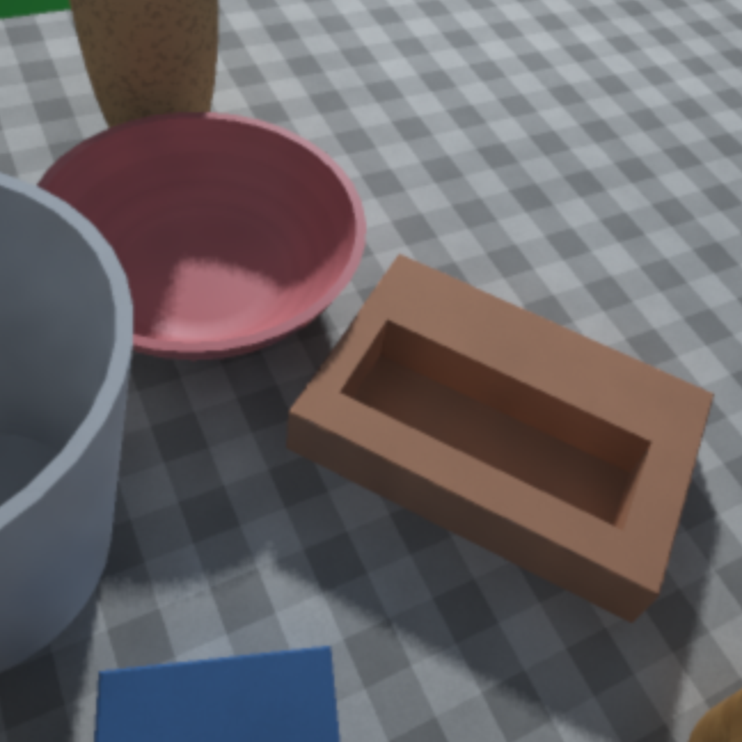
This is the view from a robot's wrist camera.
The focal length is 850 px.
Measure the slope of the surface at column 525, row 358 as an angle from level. around 0 deg
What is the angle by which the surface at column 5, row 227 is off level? around 80 deg
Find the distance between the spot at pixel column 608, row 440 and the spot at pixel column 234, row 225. around 5.3in
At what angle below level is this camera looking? around 54 deg
